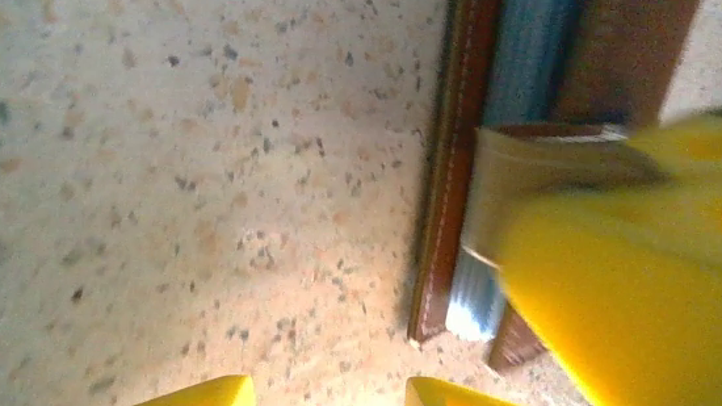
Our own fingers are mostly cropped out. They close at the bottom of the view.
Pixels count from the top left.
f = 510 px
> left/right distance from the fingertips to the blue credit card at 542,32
4.4 centimeters to the right
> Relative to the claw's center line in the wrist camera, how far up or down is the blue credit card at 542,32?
5.8 centimeters up
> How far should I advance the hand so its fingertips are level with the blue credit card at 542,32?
4.4 centimeters
